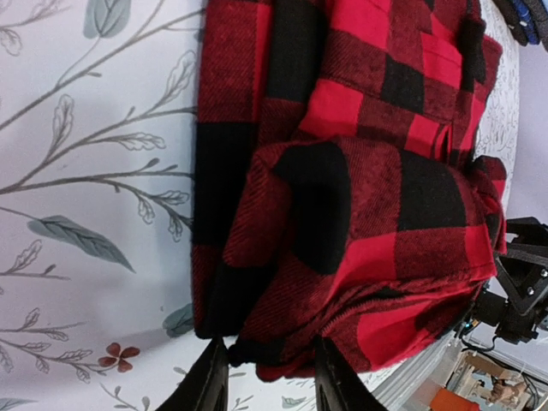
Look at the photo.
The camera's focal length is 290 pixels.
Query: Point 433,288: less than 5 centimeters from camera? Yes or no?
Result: No.
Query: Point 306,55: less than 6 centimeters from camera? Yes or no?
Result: No.
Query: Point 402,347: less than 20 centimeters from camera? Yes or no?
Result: Yes.
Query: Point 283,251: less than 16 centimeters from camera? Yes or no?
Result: Yes.
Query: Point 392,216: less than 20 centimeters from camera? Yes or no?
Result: Yes.
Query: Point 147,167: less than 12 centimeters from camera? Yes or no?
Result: Yes.
